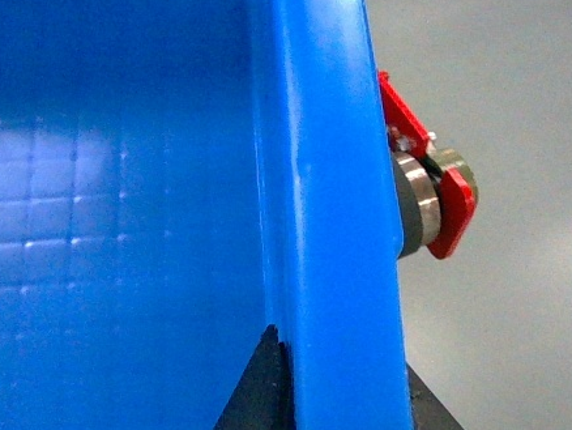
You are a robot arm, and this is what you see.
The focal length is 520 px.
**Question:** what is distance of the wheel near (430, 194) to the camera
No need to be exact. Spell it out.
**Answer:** Thirty centimetres.

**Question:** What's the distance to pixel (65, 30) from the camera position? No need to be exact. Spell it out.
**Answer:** Twenty-seven centimetres.

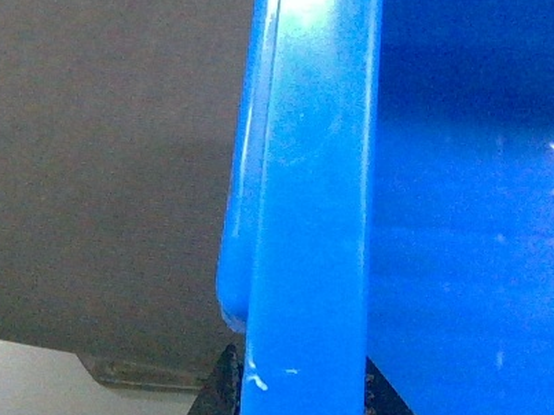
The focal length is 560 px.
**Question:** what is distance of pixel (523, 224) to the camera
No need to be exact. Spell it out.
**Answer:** Twenty-four centimetres.

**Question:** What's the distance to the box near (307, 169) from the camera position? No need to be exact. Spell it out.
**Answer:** Seven centimetres.

